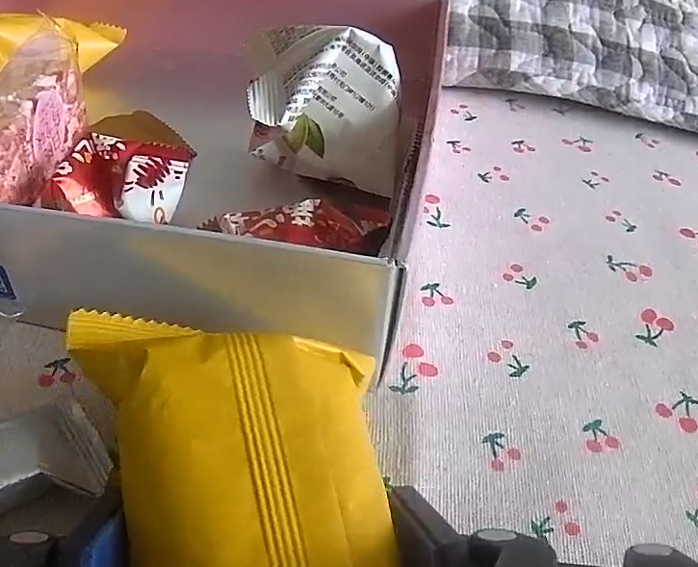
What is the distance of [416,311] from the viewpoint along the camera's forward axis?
0.221 m

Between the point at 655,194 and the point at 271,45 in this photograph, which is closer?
the point at 271,45

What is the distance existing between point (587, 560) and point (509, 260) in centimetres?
11.5

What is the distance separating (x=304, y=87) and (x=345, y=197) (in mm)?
46

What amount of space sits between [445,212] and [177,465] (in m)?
0.172

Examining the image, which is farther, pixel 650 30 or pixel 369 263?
pixel 650 30

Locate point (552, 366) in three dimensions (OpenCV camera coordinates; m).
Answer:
(0.061, 0.024, 0.207)

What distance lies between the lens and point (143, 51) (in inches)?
13.55

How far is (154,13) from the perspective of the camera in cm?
33.4

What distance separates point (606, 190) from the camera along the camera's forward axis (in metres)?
0.287

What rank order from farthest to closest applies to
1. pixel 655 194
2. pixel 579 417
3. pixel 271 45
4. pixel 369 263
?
pixel 655 194
pixel 271 45
pixel 579 417
pixel 369 263

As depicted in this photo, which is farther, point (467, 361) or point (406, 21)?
point (406, 21)

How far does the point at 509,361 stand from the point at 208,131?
0.158 meters

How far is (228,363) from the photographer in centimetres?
13.0

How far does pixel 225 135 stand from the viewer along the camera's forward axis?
11.26 inches

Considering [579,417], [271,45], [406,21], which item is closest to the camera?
[579,417]

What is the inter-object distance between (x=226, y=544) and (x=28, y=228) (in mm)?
111

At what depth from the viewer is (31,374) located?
18.9cm

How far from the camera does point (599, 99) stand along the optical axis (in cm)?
32.5

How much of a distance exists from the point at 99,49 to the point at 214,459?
256mm

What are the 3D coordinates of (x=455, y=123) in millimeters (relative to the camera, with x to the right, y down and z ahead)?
(49, -73, 319)

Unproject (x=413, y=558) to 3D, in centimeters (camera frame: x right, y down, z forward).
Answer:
(1.1, 4.3, 10.7)

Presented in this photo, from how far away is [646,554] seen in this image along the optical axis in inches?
3.43
